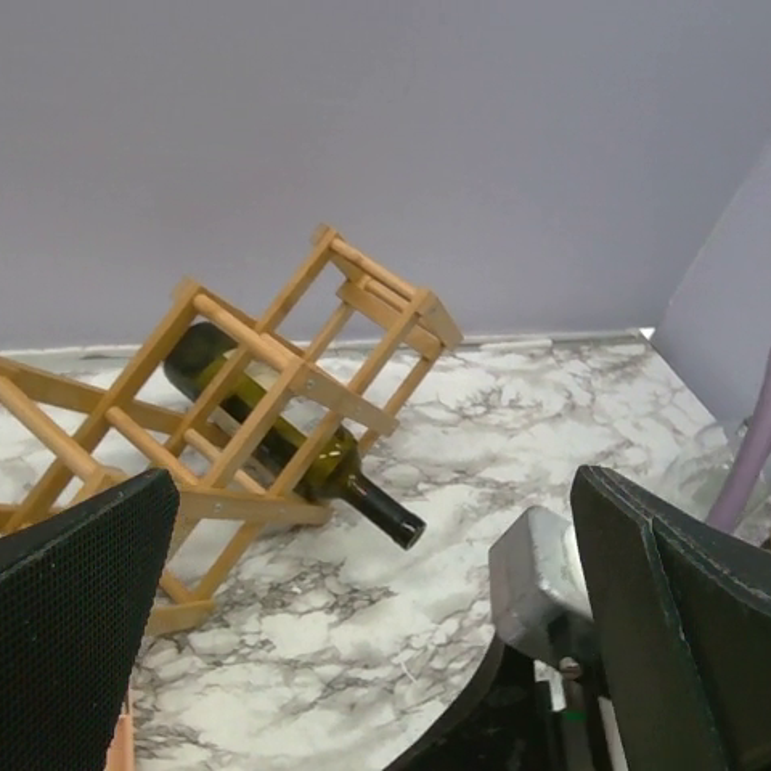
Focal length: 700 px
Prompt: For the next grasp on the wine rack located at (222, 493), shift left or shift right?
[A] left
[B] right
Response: A

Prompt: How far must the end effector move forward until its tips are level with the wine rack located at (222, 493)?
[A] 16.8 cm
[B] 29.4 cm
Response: A

